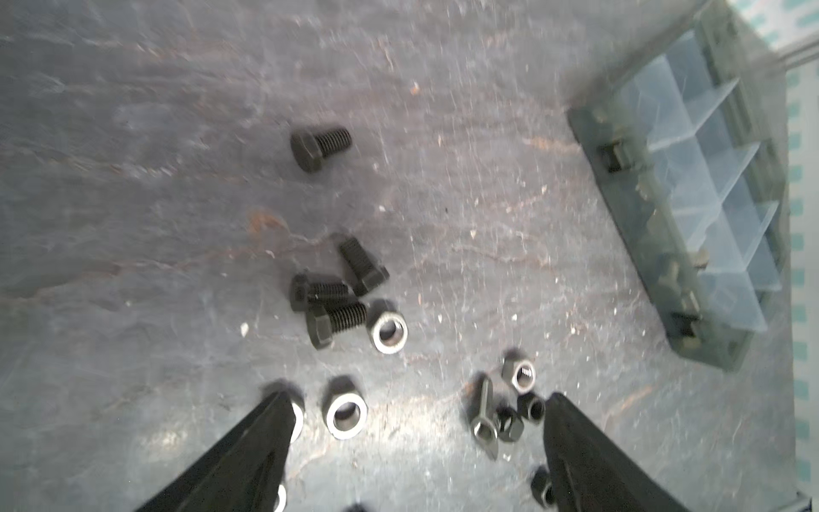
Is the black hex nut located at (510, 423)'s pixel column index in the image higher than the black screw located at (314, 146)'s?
Yes.
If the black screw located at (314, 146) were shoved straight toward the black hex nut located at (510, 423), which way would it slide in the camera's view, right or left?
Right.
